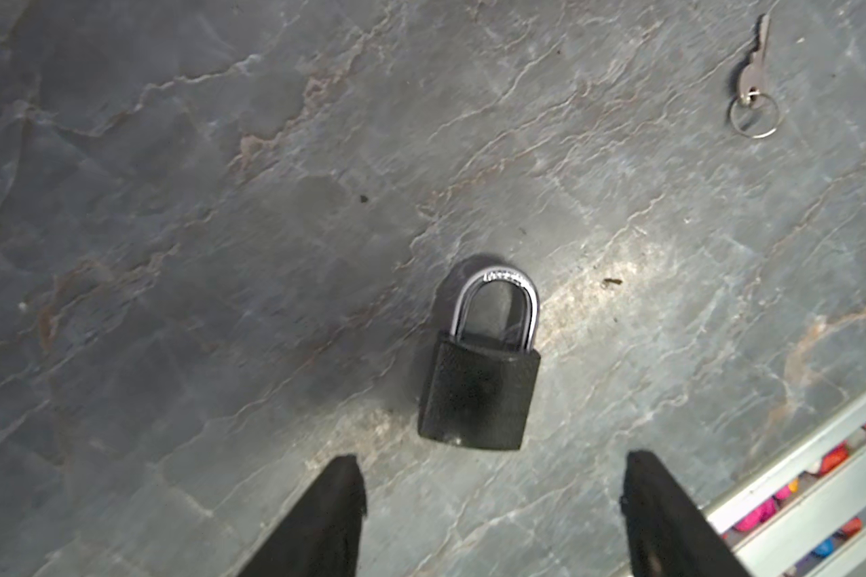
| fingertip-to-padlock seen at (474, 406) lateral offset (mm) | 2 left |
| fingers to the padlock seen at (474, 406) forward along the gripper's axis (mm) | 35 |
